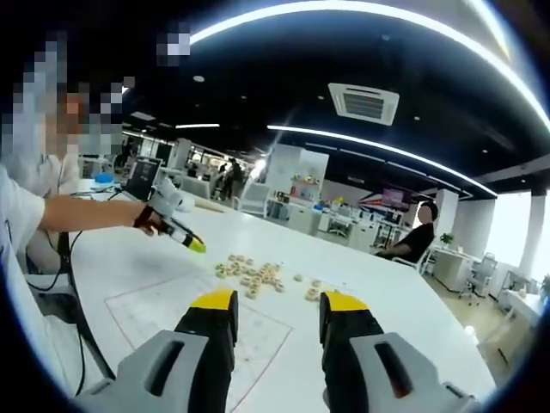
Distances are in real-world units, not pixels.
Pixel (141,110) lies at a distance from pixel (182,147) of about 196 cm.
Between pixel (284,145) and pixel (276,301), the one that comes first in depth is pixel (276,301).
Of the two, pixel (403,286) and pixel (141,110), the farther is pixel (141,110).
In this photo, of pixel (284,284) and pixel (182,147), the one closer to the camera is pixel (284,284).
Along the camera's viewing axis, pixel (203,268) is 45 cm out.
